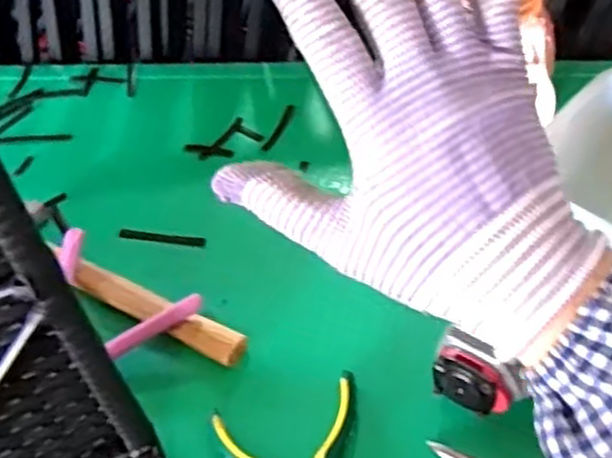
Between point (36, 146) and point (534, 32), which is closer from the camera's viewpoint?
point (534, 32)

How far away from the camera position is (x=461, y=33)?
28.3 cm

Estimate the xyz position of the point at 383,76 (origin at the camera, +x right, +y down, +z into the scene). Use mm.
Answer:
(29, -56, 277)

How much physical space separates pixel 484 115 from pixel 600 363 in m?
0.097

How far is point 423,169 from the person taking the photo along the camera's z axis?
273 mm

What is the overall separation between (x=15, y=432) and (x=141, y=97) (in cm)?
43.6

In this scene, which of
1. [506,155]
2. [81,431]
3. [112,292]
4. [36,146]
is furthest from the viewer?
[36,146]

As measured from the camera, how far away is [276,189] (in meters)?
0.301

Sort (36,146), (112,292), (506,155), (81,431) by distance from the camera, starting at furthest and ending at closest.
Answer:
(36,146), (112,292), (81,431), (506,155)

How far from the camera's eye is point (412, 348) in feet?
1.979

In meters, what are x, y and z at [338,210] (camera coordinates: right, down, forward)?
(0.013, -0.007, 0.294)

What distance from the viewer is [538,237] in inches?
10.83

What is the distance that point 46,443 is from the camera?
548 millimetres

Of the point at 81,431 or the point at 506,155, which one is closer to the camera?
the point at 506,155

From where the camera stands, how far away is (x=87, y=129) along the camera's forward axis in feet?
2.757

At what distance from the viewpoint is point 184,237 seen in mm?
723

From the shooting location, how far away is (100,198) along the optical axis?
0.771m

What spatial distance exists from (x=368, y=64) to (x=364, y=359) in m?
0.365

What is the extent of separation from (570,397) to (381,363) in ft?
1.096

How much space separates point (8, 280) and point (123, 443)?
0.590 ft

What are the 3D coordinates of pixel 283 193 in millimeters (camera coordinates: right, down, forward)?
(-8, -14, 300)

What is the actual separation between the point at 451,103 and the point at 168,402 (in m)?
0.405
